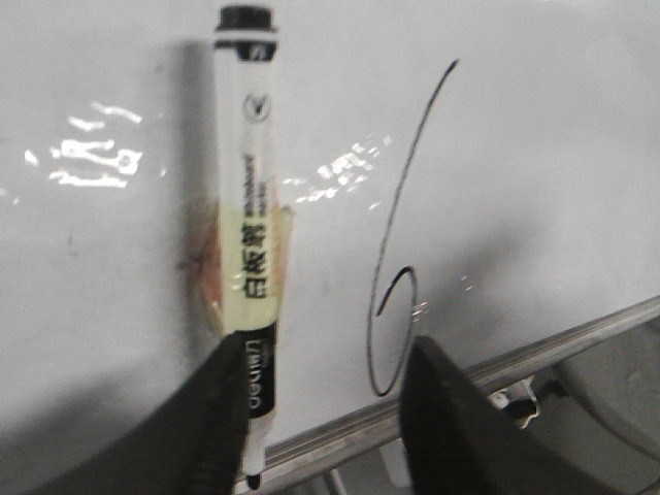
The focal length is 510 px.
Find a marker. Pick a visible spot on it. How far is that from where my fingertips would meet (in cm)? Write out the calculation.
Where the fingertips would meet: pixel (328, 371), depth ≈ 11.6 cm
Marker: pixel (245, 45), depth ≈ 11.3 cm
Ahead = object depth - fingertip depth = 11.3 - 11.6 = -0.3 cm
Right of the fingertips ≈ -1.8 cm
Down from the fingertips ≈ -7.3 cm
Total distance = sqrt(ahead^2 + right^2 + down^2) = sqrt((-0.3)^2 + (-1.8)^2 + (-7.3)^2) = 7.5 cm
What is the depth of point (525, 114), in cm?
23.5
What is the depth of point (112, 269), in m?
0.126
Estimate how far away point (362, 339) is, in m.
0.194
